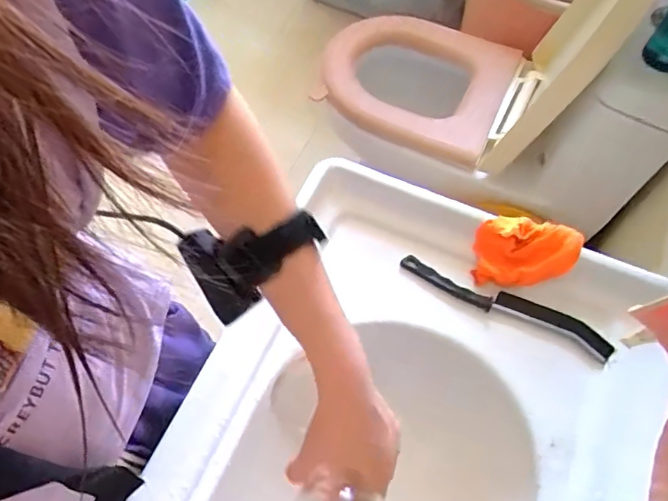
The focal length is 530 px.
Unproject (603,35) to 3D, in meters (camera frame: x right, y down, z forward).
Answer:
(0.495, -0.394, 0.965)

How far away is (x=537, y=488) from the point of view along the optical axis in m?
0.496

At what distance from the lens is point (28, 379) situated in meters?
0.317

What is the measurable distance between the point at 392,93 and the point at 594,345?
3.116ft

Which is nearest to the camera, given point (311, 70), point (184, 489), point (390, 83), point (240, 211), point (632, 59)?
point (240, 211)

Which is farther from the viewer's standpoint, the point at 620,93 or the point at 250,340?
the point at 620,93

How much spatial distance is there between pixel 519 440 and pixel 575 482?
2.30 inches

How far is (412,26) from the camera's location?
48.61 inches

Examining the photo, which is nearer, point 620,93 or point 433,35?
point 620,93

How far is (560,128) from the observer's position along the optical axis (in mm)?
936

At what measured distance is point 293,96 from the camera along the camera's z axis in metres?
1.167

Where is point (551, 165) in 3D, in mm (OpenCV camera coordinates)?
(416, -162, 1004)

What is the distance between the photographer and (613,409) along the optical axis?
1.667 feet

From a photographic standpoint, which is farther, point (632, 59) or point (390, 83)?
point (390, 83)

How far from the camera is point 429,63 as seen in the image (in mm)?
1217

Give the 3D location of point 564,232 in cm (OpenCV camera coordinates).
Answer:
(23.7, -1.9, 54.1)

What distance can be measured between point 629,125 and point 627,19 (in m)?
0.189

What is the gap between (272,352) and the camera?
52.8 centimetres

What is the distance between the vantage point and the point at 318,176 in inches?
24.41

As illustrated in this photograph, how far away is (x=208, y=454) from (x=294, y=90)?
2.813 feet

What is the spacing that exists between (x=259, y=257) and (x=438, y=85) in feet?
3.439

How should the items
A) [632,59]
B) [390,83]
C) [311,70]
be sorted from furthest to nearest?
[390,83], [311,70], [632,59]

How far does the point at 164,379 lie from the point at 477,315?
328mm
